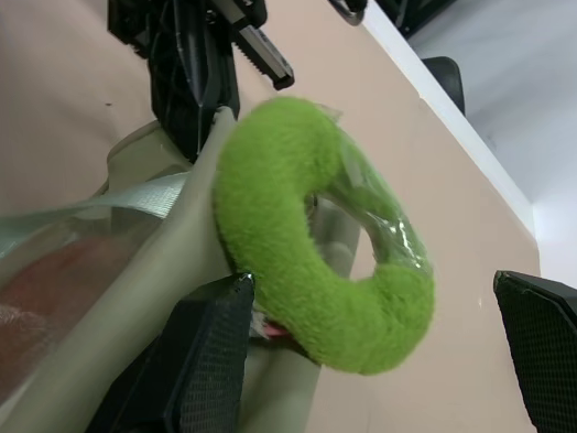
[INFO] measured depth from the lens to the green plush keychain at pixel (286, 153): 11.3 centimeters.
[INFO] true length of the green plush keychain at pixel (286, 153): 7.8 centimeters.
